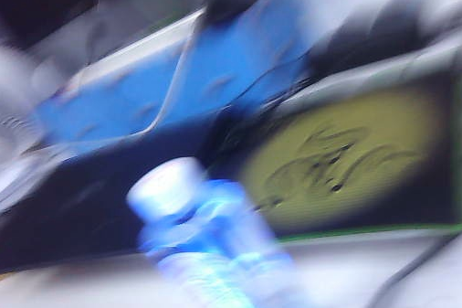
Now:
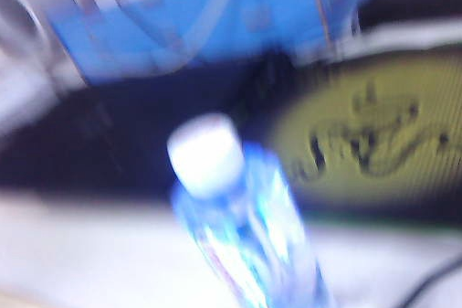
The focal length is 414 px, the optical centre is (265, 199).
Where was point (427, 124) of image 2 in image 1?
[367, 148]
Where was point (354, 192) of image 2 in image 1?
[314, 211]
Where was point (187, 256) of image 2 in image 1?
[179, 301]
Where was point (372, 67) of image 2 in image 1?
[317, 111]
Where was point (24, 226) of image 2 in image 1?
[20, 305]
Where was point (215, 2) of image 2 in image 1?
[176, 78]
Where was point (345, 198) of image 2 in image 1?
[307, 218]
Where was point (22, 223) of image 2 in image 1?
[18, 303]
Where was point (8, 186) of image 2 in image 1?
[4, 266]
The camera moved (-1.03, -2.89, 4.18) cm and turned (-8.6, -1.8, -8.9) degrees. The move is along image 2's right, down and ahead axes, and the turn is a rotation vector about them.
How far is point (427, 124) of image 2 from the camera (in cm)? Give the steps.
Same point in image 1: (367, 148)
Lens distortion: small
With the camera's turn undone = (367, 148) rotated by (8.6, 1.8, 8.9) degrees = (396, 101)
Parallax in x = 396 - 427 = -31 px
Pixels from centre = 396 - 265 = 131 px
Depth = (focal length * move right - pixels from centre * move ahead) / parallax = (414 * (-1.03) - 131 * 4.18) / (-31) = (-426.42 - 547.58) / (-31) = -974 / (-31) = 31.4 cm
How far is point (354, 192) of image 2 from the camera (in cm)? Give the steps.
Same point in image 1: (314, 211)
Lens distortion: small
With the camera's turn undone = (314, 211) rotated by (8.6, 1.8, 8.9) degrees = (330, 157)
Parallax in y = 157 - 192 = -35 px
Pixels from centre = 157 - 199 = -42 px
Depth = (focal length * move down - pixels from centre * move ahead) / parallax = (414 * (-2.89) - (-42) * 4.18) / (-35) = (-1196.46 - (-175.56)) / (-35) = -1020.9 / (-35) = 29.2 cm
